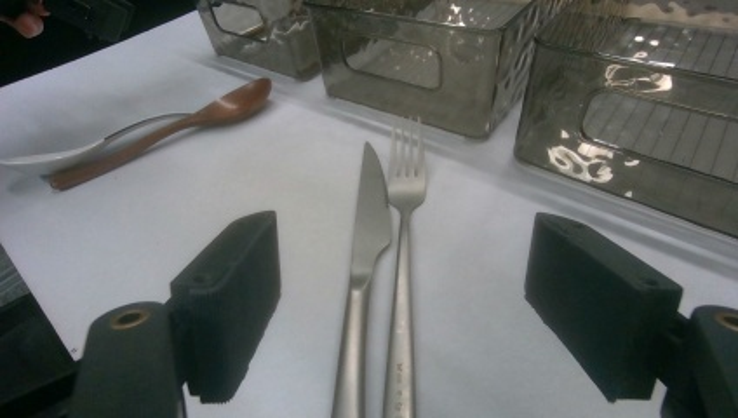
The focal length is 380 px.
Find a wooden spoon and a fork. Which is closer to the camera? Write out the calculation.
Wooden spoon: pixel (244, 100), depth ≈ 31.3 cm
Fork: pixel (406, 187), depth ≈ 23.9 cm
Comparison: 23.9 < 31.3
Answer: fork
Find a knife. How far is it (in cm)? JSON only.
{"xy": [373, 225], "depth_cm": 21.8}
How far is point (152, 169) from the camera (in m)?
0.284
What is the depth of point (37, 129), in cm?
34.6
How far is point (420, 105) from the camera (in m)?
0.271
